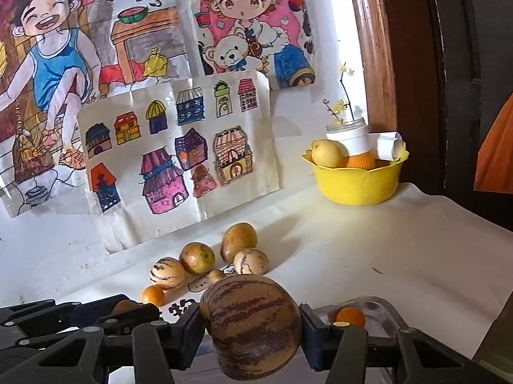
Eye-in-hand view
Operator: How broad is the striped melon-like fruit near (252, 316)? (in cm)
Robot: Maybe 3.6 cm.
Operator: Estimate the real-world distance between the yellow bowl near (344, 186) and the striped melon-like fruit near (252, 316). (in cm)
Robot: Around 48.0 cm, point to point.
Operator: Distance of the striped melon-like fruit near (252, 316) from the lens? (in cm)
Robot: Maybe 11.3 cm.
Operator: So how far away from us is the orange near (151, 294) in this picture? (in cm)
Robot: 42.9 cm, roughly.
